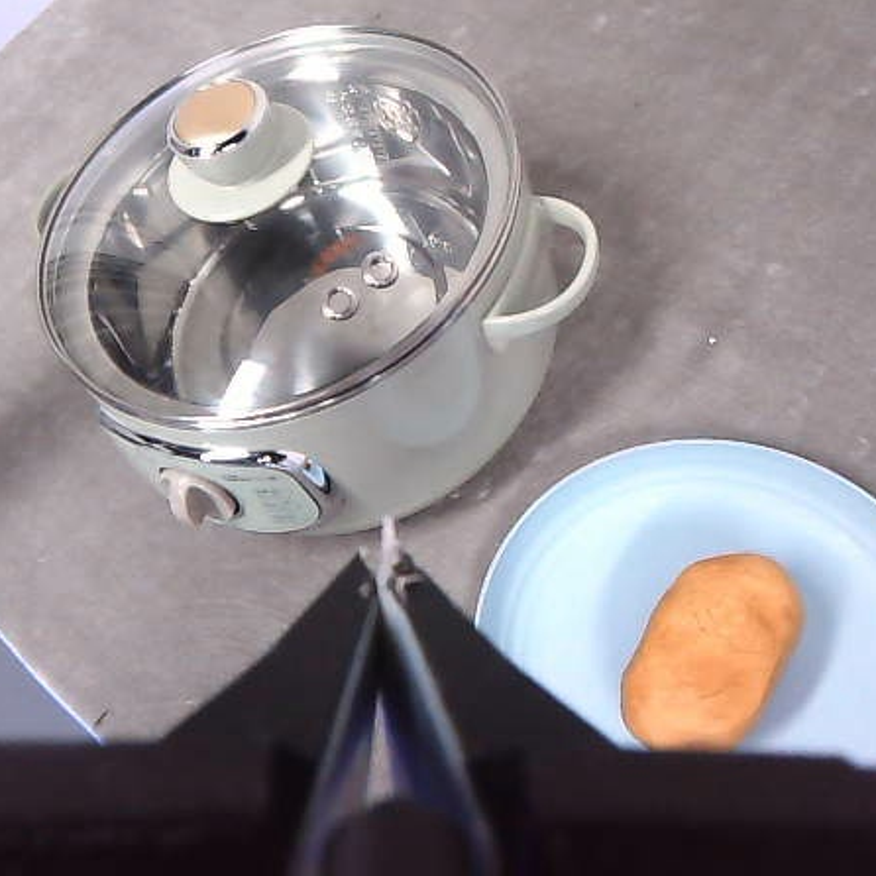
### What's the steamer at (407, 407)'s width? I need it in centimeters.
22.8

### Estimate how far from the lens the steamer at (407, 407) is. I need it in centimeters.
37.6

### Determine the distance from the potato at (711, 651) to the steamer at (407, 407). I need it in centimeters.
15.3

